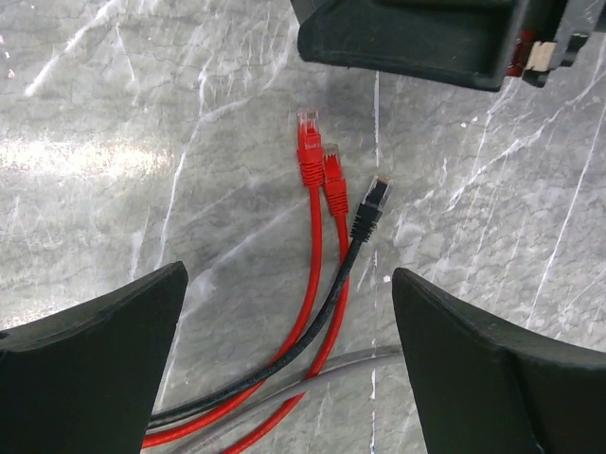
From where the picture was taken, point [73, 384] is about 8 centimetres away.
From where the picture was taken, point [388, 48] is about 13 centimetres away.
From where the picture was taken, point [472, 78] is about 12 centimetres away.
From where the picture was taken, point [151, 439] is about 21 centimetres away.
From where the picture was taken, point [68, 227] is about 19 centimetres away.
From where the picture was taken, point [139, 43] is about 19 centimetres away.
